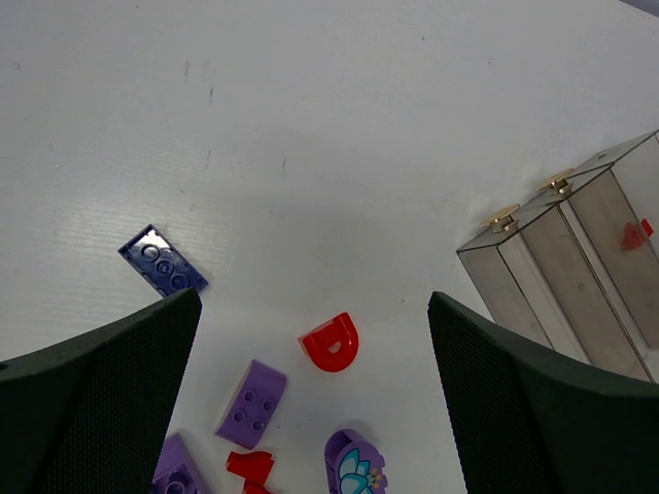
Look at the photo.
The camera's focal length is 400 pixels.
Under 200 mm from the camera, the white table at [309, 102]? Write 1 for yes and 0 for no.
0
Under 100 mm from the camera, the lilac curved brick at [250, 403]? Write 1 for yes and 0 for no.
0
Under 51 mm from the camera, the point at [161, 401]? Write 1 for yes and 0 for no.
0
